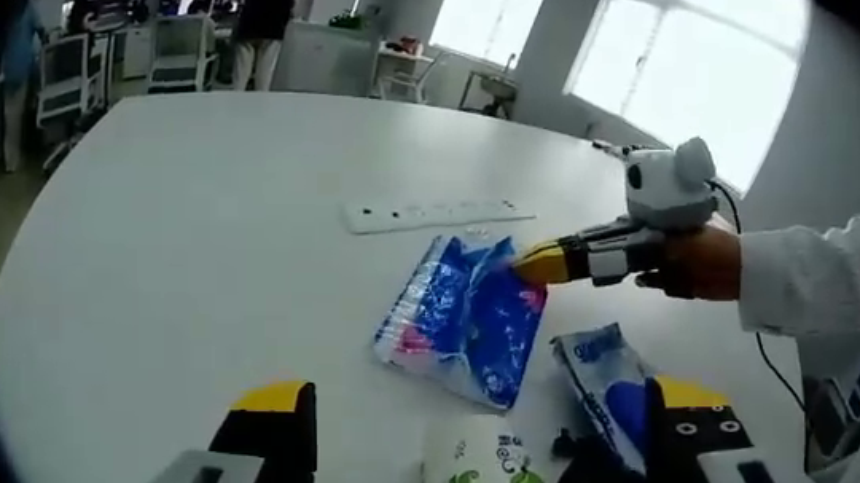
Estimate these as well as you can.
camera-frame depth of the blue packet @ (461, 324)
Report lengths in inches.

9.2

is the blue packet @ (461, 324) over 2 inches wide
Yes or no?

Yes.

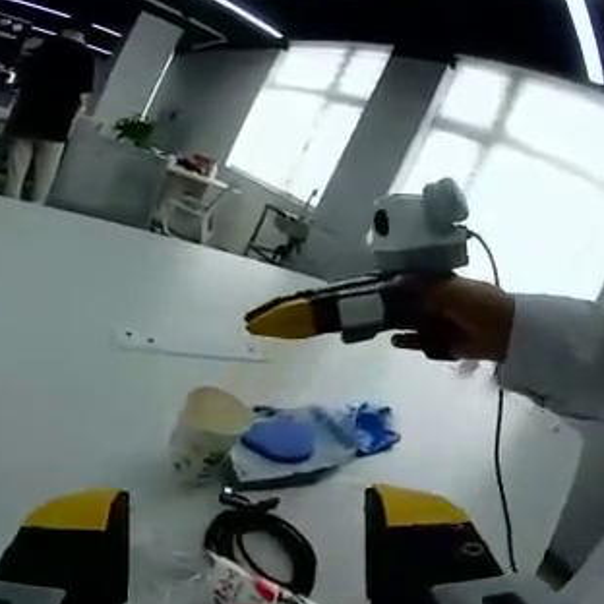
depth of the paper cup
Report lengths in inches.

15.2

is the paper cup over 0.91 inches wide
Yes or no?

Yes.

